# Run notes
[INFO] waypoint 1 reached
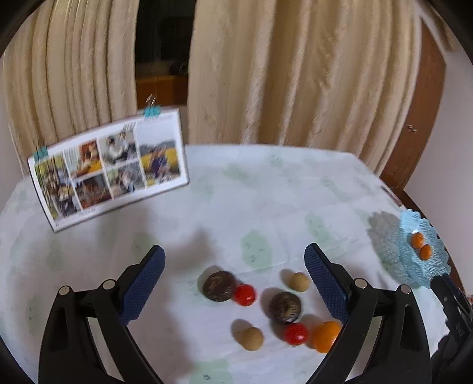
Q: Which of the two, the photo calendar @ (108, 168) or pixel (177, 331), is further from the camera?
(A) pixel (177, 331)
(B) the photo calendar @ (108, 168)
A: B
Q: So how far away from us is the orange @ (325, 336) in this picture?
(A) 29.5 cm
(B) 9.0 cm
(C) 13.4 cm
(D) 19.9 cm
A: C
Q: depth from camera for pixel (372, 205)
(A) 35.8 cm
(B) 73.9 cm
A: A
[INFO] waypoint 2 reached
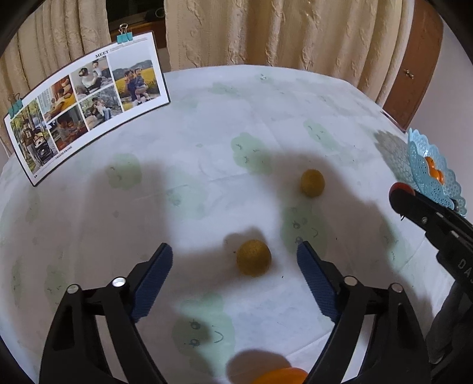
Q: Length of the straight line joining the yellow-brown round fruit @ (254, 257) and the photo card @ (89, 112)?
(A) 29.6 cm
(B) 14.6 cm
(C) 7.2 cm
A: A
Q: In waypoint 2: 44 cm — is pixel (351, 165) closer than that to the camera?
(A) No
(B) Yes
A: B
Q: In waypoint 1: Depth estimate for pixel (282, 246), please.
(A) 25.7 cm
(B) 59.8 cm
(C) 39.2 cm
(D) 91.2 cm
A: A
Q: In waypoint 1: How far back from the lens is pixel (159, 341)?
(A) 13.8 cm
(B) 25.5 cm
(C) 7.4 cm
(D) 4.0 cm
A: A
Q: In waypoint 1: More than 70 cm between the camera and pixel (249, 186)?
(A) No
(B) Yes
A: A
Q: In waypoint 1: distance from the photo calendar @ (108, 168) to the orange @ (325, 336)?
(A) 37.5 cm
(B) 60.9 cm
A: A
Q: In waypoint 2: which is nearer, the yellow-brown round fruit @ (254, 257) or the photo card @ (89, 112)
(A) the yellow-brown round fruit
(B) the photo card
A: A
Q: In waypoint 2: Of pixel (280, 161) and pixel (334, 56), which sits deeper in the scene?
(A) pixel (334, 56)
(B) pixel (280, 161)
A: A
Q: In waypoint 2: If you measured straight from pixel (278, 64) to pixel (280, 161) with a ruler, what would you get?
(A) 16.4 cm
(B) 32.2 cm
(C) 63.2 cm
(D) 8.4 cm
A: C
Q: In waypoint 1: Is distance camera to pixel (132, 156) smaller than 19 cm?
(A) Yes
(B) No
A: B
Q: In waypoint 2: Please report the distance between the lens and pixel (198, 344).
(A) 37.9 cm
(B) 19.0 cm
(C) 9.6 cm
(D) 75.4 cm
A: C
